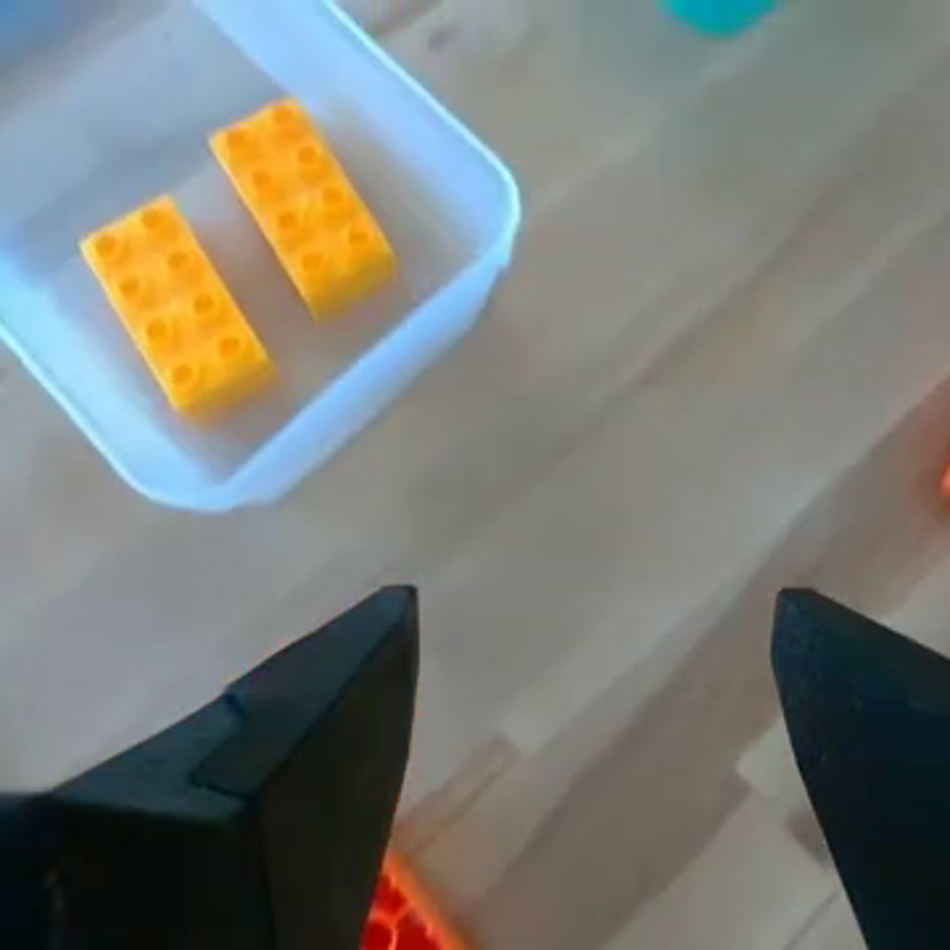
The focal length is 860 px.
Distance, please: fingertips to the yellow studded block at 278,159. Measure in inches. 8.8 inches
